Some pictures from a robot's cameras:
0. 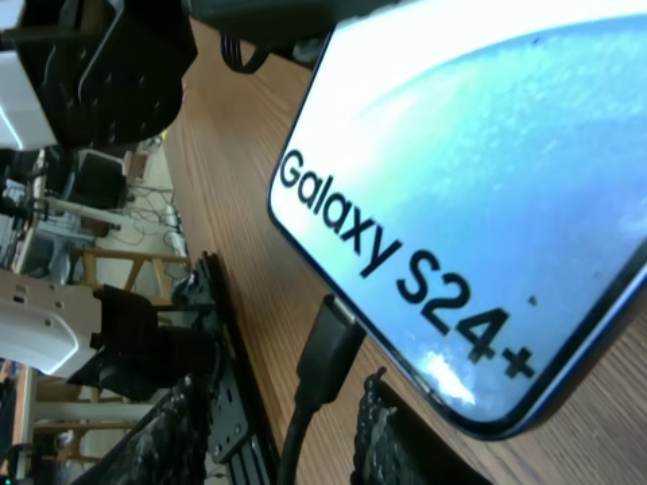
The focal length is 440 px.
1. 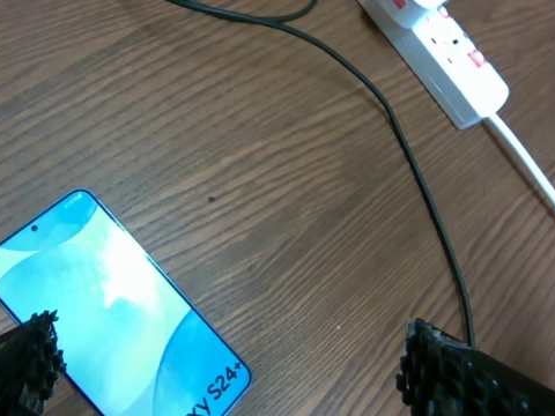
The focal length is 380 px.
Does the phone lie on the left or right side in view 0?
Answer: right
